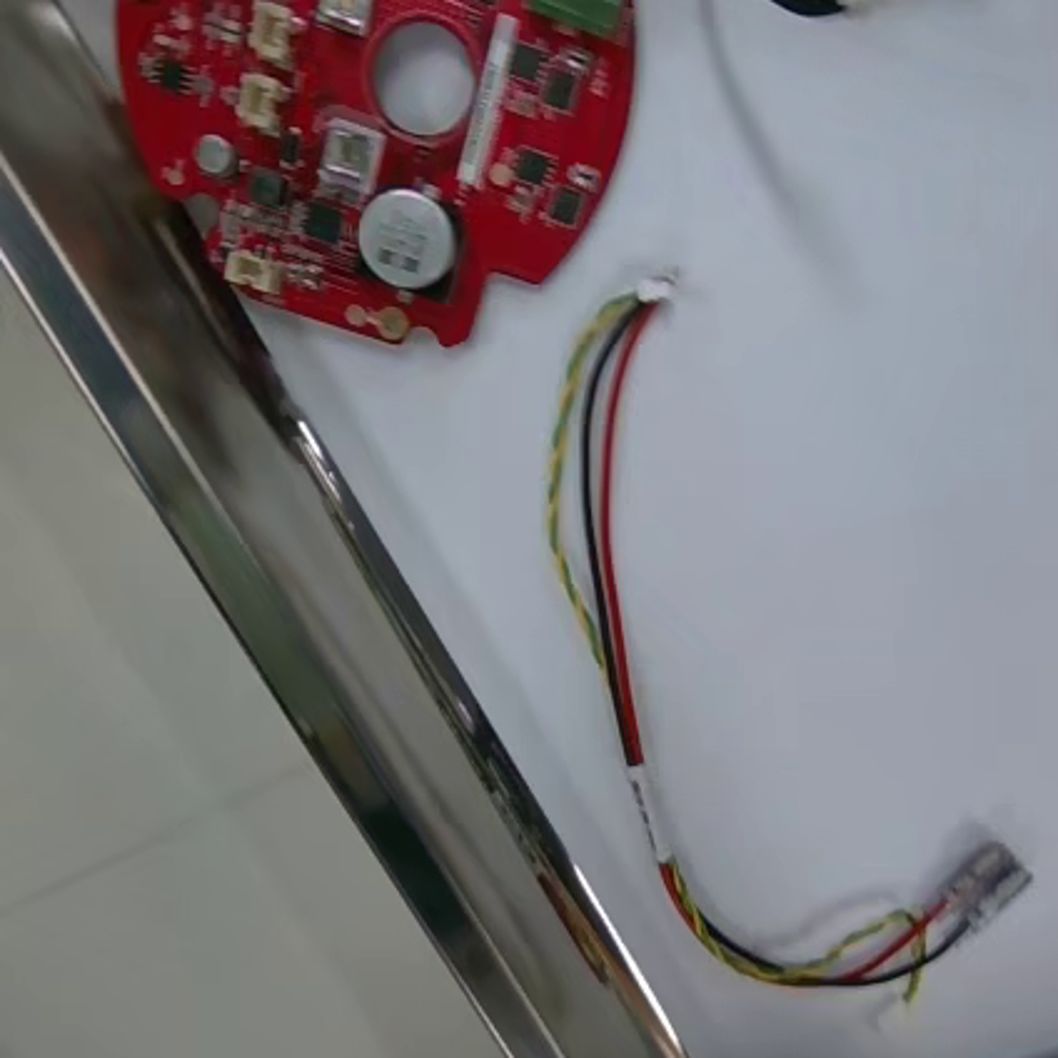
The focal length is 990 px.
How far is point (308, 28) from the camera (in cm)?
16.9
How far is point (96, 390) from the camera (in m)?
0.174
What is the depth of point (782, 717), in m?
0.208
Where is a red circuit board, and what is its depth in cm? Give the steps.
Location: (193, 11)
Edge pixels: (128, 106), (630, 106)
Size in pixels = 630 − 128 = 502 px
True size ≈ 9.0 cm
Distance from the camera = focal length × true size / size in pixels = 990 × 9.0 / 502 = 17.7 cm
